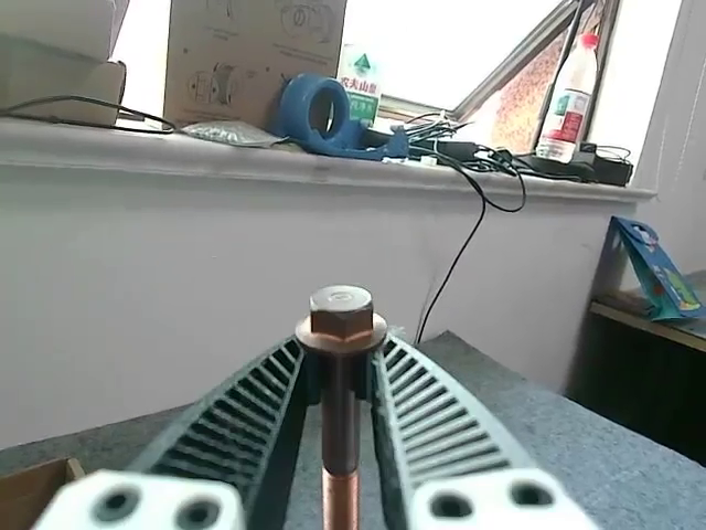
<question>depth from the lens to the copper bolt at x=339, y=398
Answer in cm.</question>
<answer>About 11.7 cm from the camera.</answer>
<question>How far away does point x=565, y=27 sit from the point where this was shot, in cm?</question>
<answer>Around 111.3 cm.</answer>
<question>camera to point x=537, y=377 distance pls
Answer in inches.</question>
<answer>Close to 42.8 in.</answer>
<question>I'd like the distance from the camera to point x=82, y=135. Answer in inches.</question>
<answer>I'd estimate 13.6 in.</answer>
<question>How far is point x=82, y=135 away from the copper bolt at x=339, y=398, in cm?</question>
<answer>Roughly 31.6 cm.</answer>
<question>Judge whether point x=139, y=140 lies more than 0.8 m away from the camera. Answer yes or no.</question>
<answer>no</answer>
